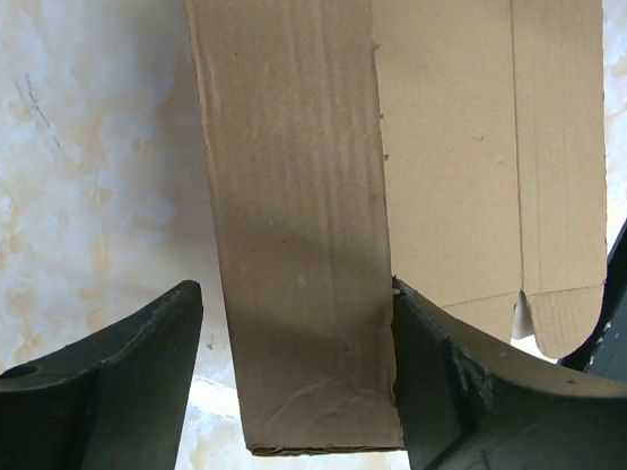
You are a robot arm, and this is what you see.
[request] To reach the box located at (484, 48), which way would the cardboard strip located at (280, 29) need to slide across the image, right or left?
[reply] right
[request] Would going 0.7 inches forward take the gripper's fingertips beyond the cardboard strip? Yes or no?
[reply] no
